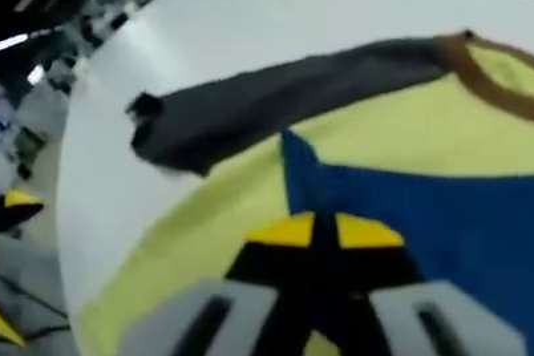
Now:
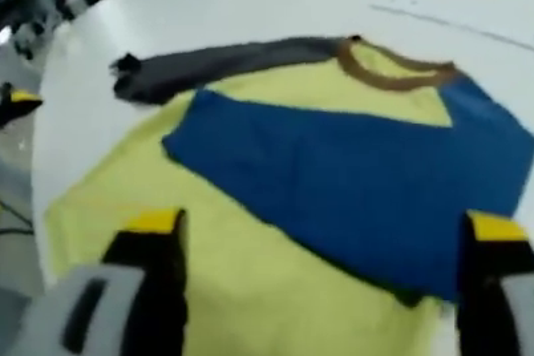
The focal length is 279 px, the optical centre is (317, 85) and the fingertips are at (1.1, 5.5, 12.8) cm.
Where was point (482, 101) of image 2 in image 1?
out of view
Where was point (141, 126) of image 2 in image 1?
[173, 213]
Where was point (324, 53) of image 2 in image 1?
[431, 66]
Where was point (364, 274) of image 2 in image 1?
out of view
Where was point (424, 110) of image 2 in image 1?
out of view
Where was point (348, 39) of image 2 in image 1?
[458, 37]
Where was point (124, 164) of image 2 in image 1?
[158, 270]
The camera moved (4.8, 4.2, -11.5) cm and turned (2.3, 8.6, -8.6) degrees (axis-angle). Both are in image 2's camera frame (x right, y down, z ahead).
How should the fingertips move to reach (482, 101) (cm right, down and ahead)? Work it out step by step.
Match in image 1: out of view, so can't triangulate
Depth ≈ 22.4 cm
Right of the camera ≈ 15.2 cm
Down from the camera ≈ 1.5 cm
Offset = (right, down, depth) − fingertips = (15.2, 1.5, 22.4) − (1.1, 5.5, 12.8) = (14.1, -4.0, 9.6) cm
Between the fingers? no
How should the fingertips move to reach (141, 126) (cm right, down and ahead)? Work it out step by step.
Match in image 1: (173, 213)
Lens distortion: too large to triangulate
Depth ≈ 26.9 cm
Right of the camera ≈ -20.0 cm
Down from the camera ≈ 4.7 cm
Offset = (right, down, depth) − fingertips = (-20.0, 4.7, 26.9) − (1.1, 5.5, 12.8) = (-21.1, -0.8, 14.1) cm
Between the fingers? no
